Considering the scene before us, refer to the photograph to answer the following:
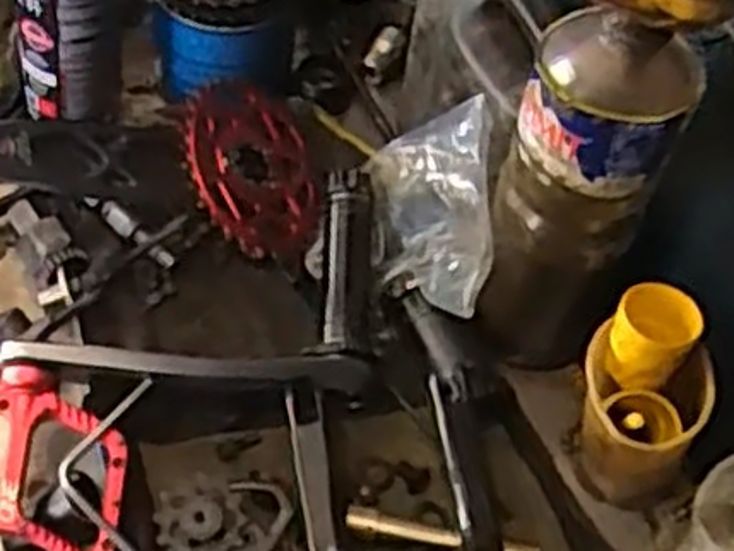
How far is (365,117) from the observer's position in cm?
79.8

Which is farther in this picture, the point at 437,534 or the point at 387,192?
the point at 387,192

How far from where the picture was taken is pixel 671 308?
0.601 m

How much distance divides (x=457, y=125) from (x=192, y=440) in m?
0.229

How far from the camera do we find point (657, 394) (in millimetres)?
615

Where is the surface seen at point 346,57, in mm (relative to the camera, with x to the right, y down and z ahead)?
(-14, -155, 802)

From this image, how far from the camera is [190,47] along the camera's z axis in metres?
0.715

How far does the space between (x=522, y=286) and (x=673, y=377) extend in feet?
0.307

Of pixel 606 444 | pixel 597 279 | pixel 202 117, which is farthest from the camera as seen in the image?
pixel 202 117

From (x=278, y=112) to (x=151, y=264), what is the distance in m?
0.137

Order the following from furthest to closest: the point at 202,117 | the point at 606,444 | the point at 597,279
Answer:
1. the point at 202,117
2. the point at 597,279
3. the point at 606,444

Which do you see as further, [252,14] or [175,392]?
[252,14]

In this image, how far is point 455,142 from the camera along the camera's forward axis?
640 millimetres

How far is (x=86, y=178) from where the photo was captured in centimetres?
64.5

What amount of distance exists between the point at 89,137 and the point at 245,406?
0.176 metres

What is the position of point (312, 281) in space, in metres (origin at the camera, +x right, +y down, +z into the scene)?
(-0.034, 0.004, 0.706)

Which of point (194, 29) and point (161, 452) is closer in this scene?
point (161, 452)

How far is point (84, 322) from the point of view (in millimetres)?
639

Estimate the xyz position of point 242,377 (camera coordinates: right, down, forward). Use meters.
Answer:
(-0.067, 0.054, 0.611)

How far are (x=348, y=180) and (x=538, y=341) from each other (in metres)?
0.146

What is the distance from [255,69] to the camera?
0.742 meters

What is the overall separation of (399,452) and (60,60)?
30.9cm

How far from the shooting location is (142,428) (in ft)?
1.997
